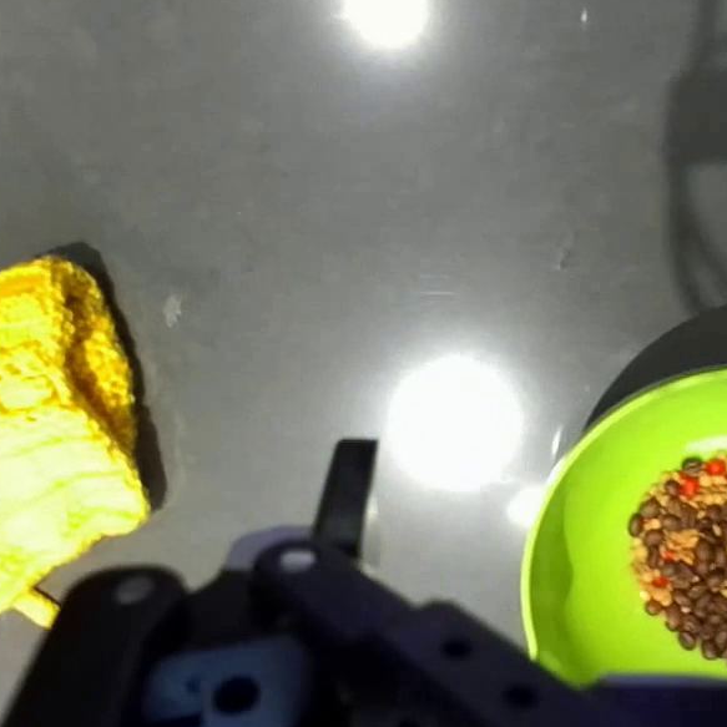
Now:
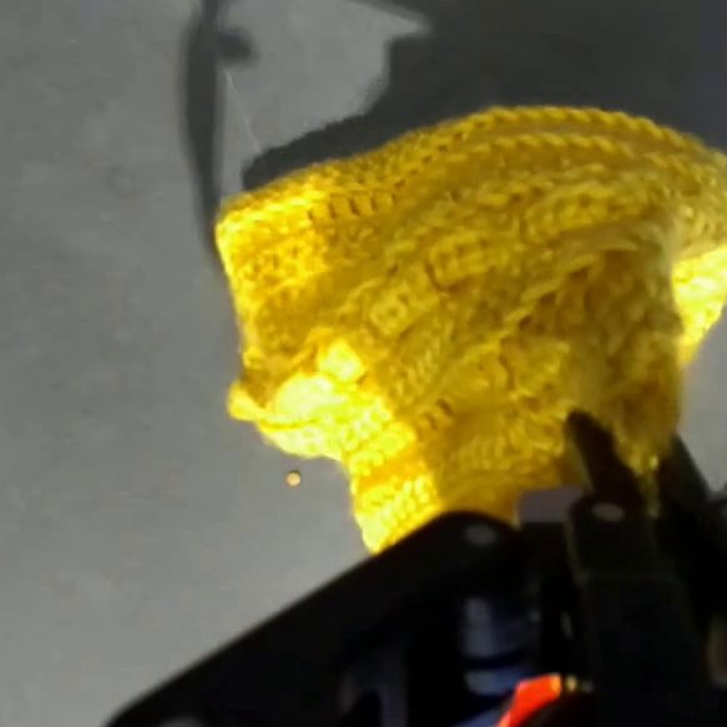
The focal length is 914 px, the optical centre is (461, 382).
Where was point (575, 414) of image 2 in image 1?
moved
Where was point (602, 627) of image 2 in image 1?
on the gripper
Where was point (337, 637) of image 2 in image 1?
on the gripper
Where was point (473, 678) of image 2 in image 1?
on the gripper
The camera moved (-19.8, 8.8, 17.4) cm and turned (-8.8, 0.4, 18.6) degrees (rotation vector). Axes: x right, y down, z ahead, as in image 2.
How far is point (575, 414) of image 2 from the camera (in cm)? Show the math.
Same point in image 1: it moved, so can't triangulate
Depth by eye ≈ 16.7 cm
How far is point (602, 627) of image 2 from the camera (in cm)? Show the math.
Same point in image 1: it moves with the camera, so can't triangulate
Depth by eye ≈ 9.5 cm
